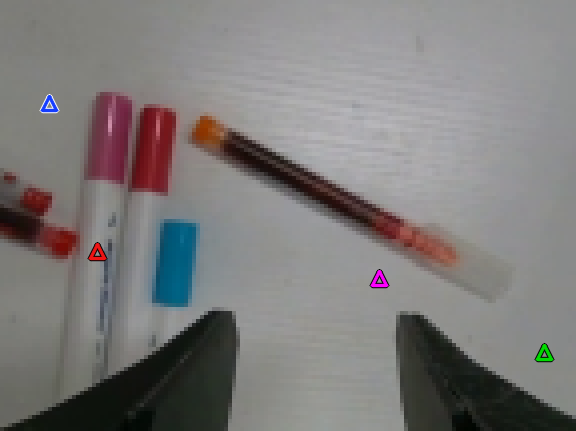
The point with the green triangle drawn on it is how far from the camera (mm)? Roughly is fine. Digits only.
250
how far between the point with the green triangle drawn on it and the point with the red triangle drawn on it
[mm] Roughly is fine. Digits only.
188
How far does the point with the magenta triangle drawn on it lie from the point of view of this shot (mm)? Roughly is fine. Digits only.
237
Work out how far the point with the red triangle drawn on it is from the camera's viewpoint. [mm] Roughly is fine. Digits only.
208
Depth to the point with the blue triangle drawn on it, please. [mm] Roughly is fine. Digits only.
217
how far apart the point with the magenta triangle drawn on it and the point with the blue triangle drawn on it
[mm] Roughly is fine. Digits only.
137
